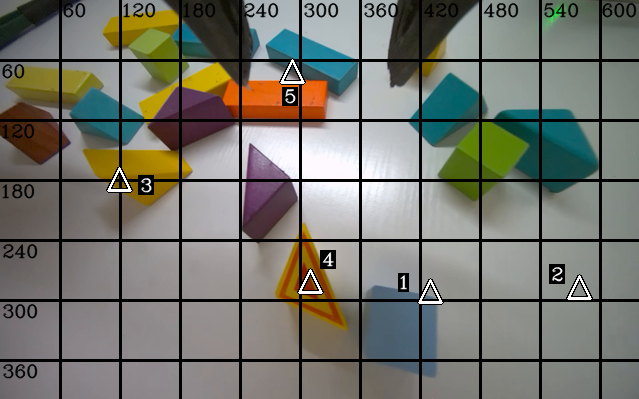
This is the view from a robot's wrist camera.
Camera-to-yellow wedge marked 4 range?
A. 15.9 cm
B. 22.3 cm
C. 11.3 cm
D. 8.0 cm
C.
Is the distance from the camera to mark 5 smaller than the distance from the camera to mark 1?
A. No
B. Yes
A.
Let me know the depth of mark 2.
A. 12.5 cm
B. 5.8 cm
A.
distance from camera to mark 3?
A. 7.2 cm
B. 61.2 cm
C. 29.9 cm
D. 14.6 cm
D.
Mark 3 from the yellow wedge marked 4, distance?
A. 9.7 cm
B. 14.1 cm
B.
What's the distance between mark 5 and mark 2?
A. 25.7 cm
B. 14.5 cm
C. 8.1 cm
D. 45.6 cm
A.
